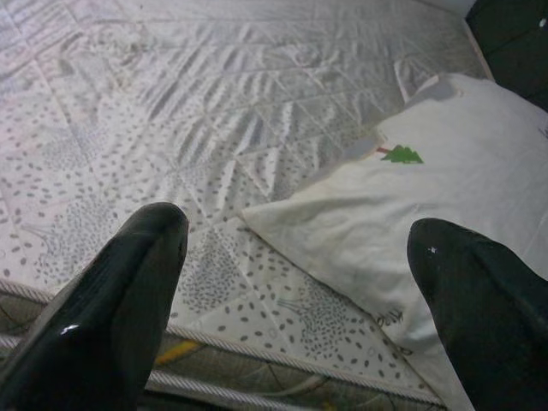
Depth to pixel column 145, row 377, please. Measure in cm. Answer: About 7.7 centimeters.
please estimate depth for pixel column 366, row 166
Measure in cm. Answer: Around 40.5 centimeters.
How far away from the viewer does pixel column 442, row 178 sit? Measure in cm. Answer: The camera is 38.6 centimeters from pixel column 442, row 178.
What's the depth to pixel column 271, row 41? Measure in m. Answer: About 0.757 meters from the camera.
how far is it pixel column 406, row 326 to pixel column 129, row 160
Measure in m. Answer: ~0.389 meters
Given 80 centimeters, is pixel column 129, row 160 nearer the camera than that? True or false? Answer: True
